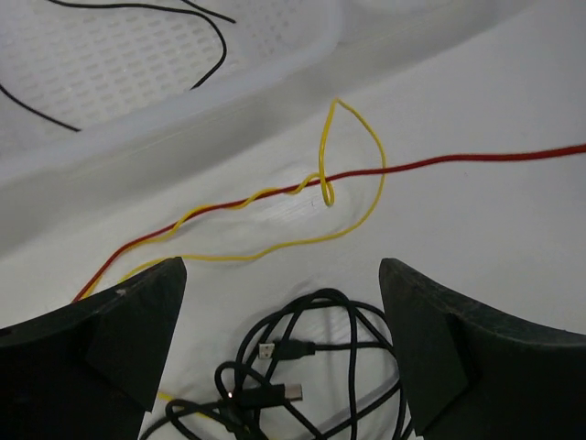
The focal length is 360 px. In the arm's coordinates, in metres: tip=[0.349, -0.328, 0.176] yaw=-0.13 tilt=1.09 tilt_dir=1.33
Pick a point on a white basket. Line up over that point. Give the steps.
White basket: pixel (86, 66)
Spot straight below the gripper: (250, 279)
Offset right in the picture ≈ -0.137 m
Offset up in the picture ≈ 0.171 m
Picture right, in the arm's axes = (cos(yaw), sin(yaw)) = (cos(-0.13), sin(-0.13)) = (0.992, -0.130)
Picture up, in the arm's axes = (-sin(yaw), cos(yaw)) = (0.130, 0.992)
Move = offset right × picture right + offset up × picture up = -0.137 × (0.992, -0.130) + 0.171 × (0.130, 0.992) = (-0.114, 0.187) m
Target = tip + move = (0.349, -0.328) + (-0.114, 0.187) = (0.235, -0.141) m
Length of the move = √((-0.114)² + 0.187²) = 0.219 m
Lined up to begin with (within 0.02 m)? 0.219 ≥ 0.02, so no
